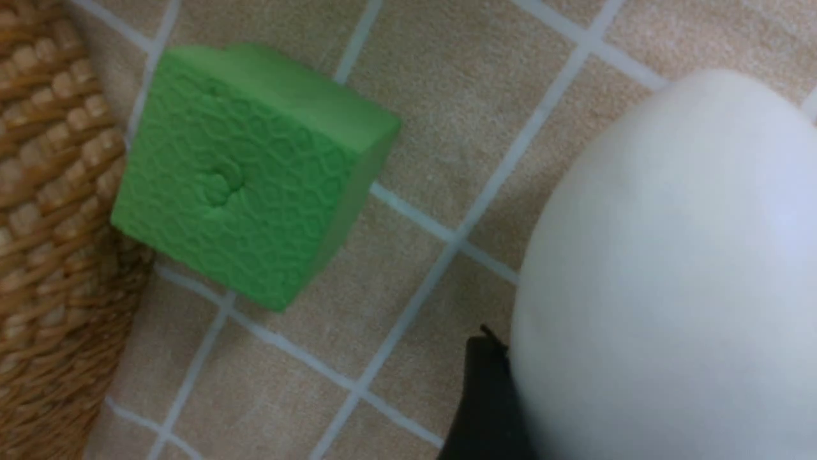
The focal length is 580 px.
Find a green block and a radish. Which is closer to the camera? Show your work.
Green block: at (249, 173), depth ≈ 10.4 cm
Radish: at (663, 268), depth ≈ 7.9 cm
Compare the depths: 7.9 < 10.4
Closer: radish
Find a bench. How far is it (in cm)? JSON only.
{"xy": [447, 115], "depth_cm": 12.5}
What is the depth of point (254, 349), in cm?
15.8
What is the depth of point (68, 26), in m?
0.127
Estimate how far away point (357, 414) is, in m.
0.156
